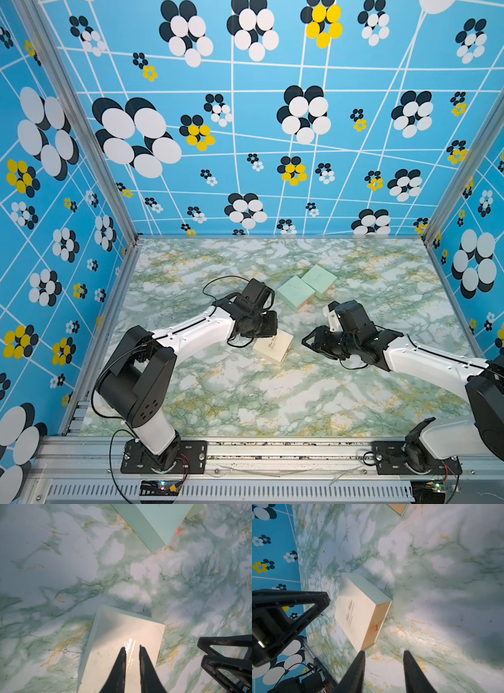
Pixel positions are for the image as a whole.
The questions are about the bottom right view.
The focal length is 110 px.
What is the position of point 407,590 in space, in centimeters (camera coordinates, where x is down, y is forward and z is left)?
(-1.0, 13.9, -4.0)

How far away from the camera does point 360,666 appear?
78 mm

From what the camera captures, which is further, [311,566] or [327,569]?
[311,566]

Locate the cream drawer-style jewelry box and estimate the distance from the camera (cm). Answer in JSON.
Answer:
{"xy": [358, 608], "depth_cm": 15.8}

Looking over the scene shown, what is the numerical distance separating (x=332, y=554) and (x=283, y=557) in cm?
45.7

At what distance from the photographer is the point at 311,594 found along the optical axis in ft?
0.456

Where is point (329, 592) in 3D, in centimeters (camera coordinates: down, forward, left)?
(-1.6, 30.4, 13.6)

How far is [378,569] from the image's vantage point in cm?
17.1

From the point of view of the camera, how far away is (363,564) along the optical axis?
19.4 centimetres

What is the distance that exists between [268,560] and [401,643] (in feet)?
2.262

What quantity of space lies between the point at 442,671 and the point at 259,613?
0.207 metres

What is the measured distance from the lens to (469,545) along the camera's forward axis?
9.3cm

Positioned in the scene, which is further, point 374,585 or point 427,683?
point 374,585

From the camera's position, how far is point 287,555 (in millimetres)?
549

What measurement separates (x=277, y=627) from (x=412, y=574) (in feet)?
0.559

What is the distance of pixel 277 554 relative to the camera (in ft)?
1.722

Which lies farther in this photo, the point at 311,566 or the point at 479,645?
the point at 311,566

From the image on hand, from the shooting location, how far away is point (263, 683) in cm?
52.9
